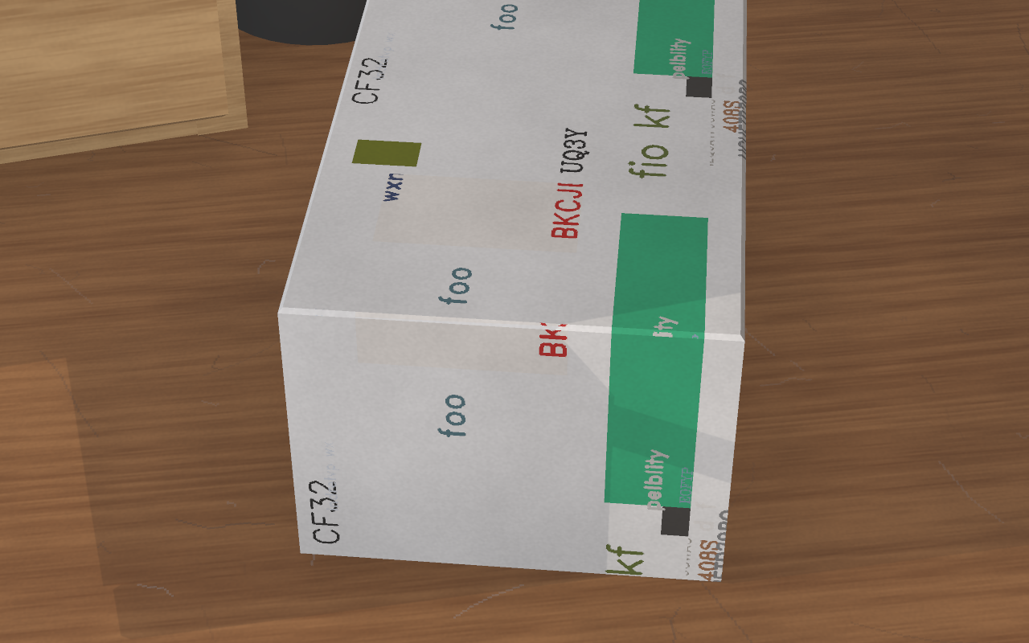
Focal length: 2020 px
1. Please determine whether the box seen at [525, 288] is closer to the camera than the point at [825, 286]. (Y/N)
Y
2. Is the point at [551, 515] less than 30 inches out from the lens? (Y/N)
Y
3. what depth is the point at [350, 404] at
14.5 inches.
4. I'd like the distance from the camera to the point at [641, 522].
The point at [641, 522] sits about 14.9 inches away.
